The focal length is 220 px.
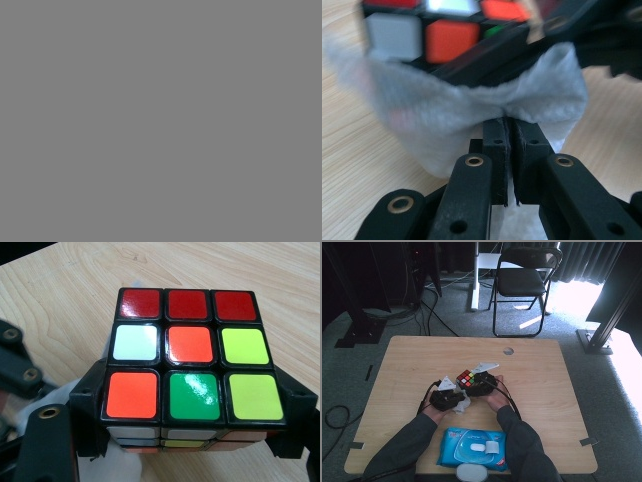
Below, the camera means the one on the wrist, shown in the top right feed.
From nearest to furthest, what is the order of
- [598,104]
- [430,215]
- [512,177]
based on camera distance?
1. [430,215]
2. [512,177]
3. [598,104]

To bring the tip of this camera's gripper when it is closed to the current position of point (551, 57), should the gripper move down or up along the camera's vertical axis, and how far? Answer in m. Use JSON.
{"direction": "up", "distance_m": 0.028}

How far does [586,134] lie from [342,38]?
251 millimetres

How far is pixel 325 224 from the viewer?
4.96 inches

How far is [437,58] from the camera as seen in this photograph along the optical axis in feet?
0.252

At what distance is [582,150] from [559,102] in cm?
10.8

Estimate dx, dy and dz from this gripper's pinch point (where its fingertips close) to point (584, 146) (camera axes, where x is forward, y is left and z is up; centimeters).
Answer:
(6.0, -7.1, -1.4)

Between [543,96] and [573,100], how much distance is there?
0.039 ft

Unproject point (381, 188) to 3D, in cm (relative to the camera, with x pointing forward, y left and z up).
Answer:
(14.0, 6.5, -4.4)

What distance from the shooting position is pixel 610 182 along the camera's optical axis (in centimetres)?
15.7

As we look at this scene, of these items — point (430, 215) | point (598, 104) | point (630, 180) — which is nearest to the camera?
point (430, 215)

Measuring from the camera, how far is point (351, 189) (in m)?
0.138

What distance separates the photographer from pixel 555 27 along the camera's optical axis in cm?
6.3

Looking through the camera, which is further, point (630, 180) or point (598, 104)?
point (598, 104)

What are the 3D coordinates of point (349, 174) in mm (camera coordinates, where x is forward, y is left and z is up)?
(144, 87, -36)

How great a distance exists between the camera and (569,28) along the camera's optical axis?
0.061m

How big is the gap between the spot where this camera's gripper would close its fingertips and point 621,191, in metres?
0.108

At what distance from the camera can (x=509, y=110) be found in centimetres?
8.8

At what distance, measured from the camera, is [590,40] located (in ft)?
0.202

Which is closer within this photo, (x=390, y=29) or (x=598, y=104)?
(x=390, y=29)

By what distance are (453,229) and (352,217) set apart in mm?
113

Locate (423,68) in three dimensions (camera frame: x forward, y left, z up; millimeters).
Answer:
(80, 22, 19)

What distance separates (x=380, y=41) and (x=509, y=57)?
0.042m

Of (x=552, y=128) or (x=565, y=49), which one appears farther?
(x=552, y=128)

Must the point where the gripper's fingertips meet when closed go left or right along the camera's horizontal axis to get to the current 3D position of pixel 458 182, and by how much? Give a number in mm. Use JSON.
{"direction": "left", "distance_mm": 18}

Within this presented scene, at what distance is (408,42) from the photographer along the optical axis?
2.82 inches

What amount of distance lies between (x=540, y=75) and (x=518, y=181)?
37 millimetres
